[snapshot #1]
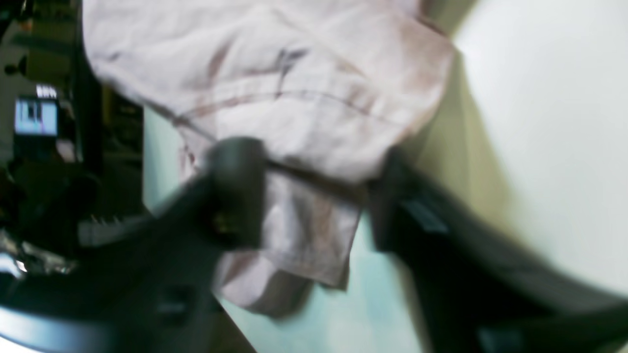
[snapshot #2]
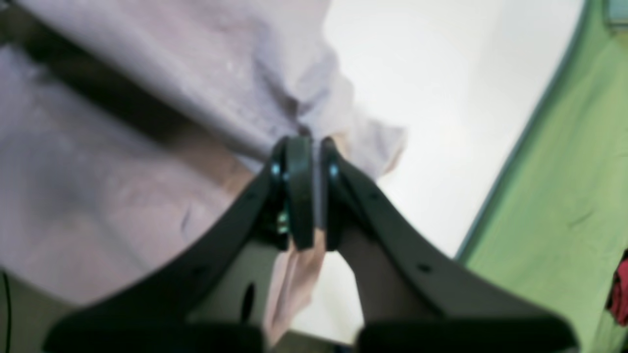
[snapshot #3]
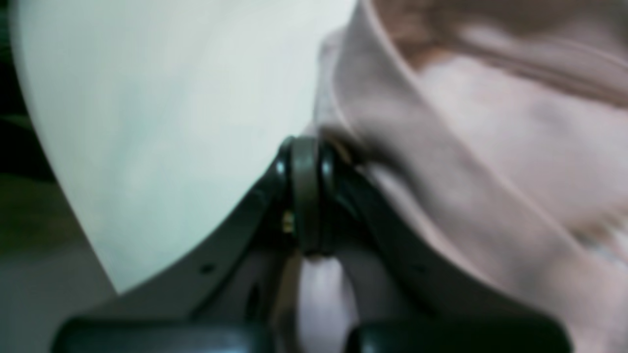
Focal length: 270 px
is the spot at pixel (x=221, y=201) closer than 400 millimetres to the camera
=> Yes.
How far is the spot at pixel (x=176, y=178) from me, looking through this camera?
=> 173 millimetres.
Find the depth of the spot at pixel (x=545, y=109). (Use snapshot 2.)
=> 265 millimetres.
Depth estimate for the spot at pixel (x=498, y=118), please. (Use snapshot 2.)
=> 246 millimetres.
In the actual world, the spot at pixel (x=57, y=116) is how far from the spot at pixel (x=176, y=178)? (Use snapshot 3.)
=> 131 millimetres.
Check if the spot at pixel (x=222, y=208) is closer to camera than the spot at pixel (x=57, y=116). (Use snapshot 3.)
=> Yes.
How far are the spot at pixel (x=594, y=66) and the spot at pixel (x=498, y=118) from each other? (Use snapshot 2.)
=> 156 millimetres.
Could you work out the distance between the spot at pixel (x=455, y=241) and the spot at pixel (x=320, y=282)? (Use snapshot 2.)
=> 137 millimetres.
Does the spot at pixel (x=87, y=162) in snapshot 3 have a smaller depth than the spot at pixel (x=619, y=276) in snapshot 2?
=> Yes.
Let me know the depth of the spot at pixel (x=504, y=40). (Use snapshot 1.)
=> 105 millimetres.
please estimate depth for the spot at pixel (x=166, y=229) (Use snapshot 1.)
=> 66 millimetres.
